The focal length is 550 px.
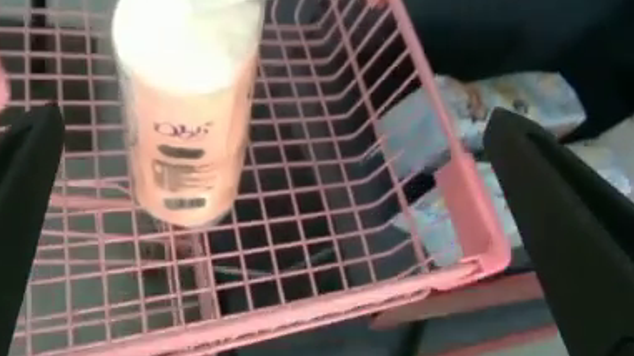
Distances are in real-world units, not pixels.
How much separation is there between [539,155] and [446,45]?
2.104 feet

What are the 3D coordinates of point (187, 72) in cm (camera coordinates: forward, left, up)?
(24.9, 6.0, 4.9)

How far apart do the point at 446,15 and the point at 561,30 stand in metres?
0.208

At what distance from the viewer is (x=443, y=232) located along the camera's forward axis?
57.4 centimetres

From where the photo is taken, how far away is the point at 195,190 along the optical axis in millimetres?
346

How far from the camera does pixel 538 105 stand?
638 millimetres

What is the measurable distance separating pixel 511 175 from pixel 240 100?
178 millimetres

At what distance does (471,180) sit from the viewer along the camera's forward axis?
0.375 meters

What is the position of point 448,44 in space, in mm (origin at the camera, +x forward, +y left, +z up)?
(726, -164, 171)

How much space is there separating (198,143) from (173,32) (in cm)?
6.9

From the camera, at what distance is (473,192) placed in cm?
37.2

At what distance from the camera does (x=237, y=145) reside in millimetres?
320

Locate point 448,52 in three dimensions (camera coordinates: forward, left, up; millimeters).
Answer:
(743, -168, 164)

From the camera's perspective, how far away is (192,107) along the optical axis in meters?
0.264

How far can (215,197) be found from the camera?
367 mm

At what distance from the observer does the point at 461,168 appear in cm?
37.8

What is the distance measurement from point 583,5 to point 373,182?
37.9 cm

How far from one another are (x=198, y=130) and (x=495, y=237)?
193 millimetres
